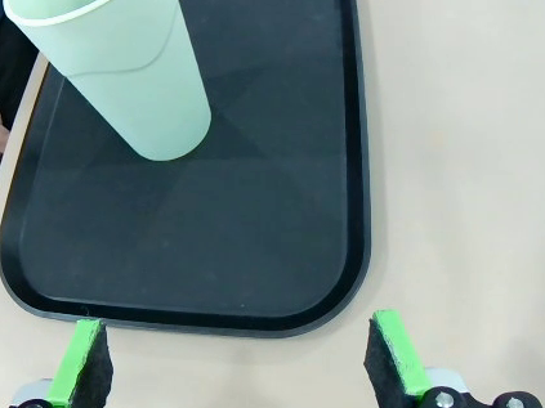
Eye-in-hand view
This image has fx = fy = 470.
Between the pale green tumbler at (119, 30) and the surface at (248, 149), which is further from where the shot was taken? surface at (248, 149)
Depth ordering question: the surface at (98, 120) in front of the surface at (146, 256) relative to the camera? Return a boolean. False
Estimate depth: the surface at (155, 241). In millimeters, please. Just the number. 308
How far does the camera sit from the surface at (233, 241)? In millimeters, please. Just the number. 302
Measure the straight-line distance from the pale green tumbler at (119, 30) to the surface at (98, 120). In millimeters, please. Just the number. 168
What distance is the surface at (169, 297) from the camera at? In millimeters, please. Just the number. 293
